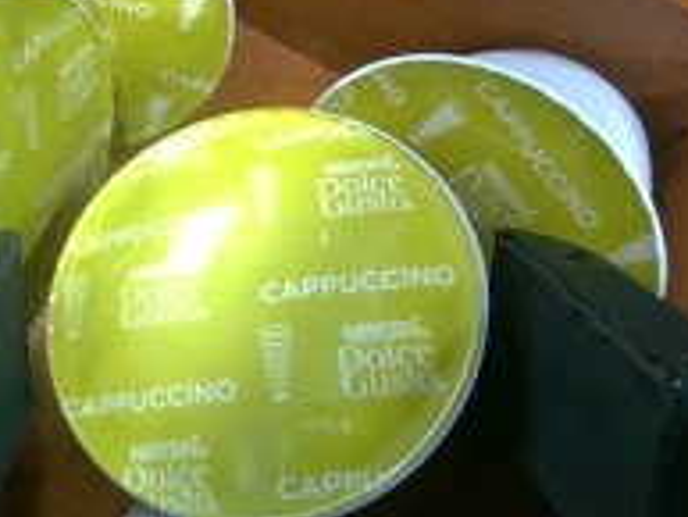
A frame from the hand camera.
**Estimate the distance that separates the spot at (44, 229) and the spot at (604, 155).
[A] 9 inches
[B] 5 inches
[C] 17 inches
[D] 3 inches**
D

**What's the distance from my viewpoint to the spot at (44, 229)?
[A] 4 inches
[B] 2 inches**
A

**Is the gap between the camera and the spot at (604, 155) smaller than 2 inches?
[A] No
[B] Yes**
A

